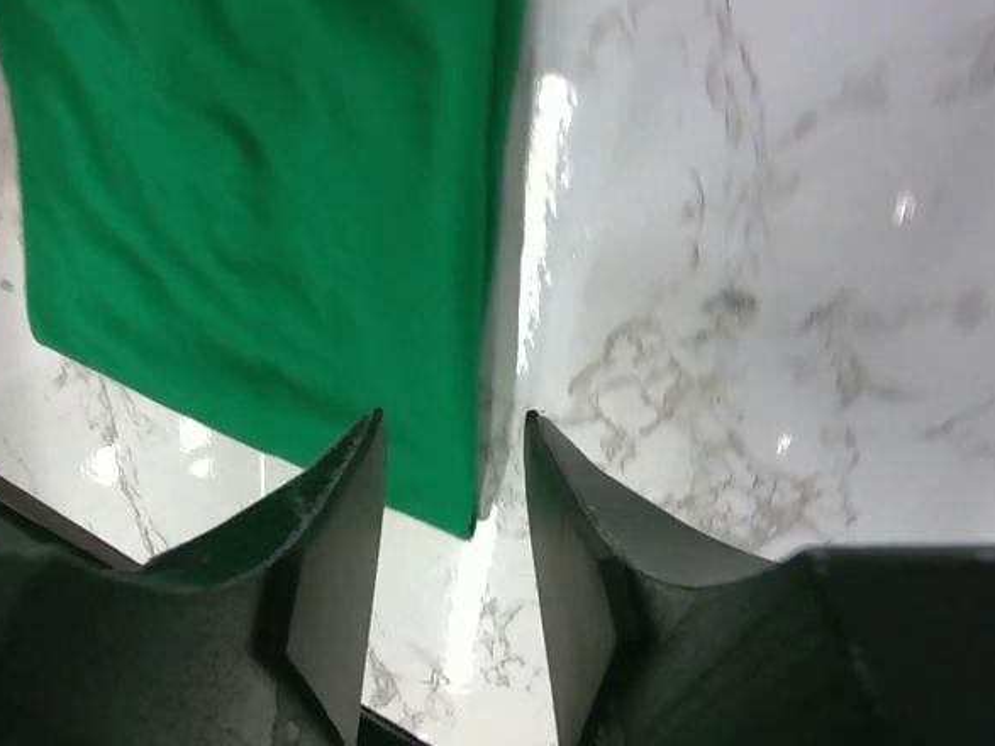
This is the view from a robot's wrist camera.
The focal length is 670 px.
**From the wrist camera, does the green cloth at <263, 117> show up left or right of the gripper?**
Left, as far as I can tell.

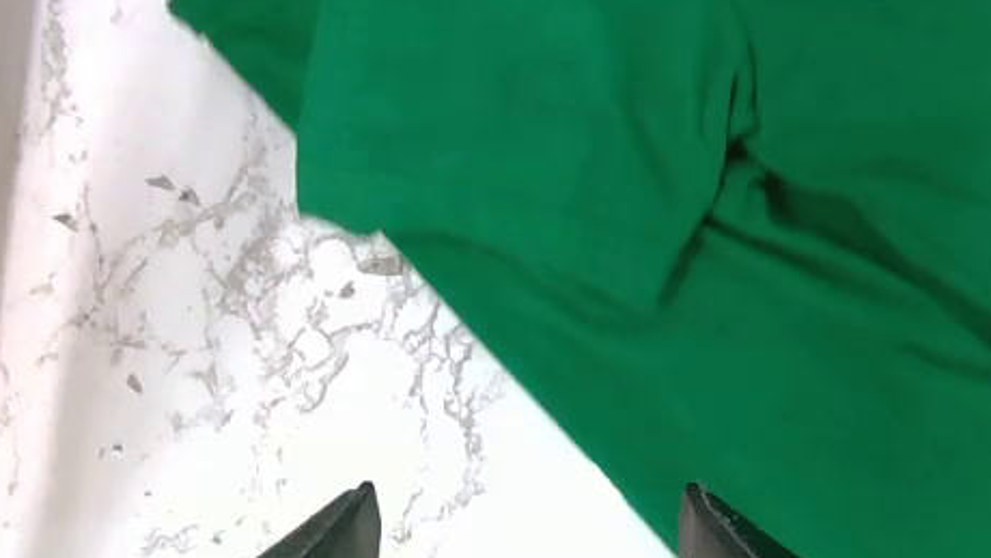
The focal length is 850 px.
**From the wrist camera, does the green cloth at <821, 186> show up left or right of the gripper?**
Right, as far as I can tell.

